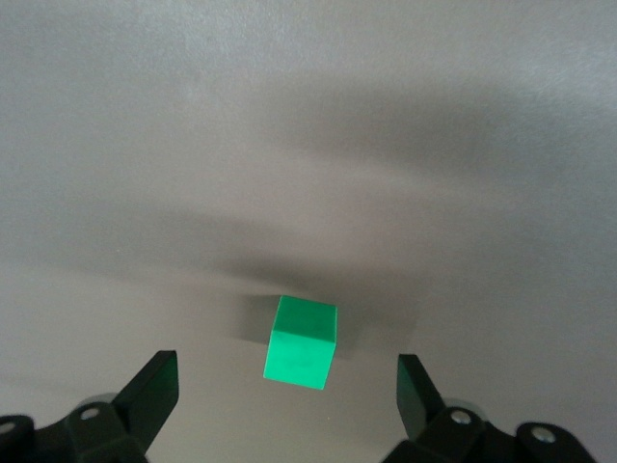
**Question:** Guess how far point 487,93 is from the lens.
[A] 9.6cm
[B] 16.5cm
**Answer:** B

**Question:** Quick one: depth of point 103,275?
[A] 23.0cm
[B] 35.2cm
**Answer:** A

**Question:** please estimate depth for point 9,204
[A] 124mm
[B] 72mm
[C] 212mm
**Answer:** C

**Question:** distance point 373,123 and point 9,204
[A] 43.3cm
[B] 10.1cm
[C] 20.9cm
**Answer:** C

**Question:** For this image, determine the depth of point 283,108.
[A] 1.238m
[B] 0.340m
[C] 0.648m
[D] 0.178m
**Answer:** D

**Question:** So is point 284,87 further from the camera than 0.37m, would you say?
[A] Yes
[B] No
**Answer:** B

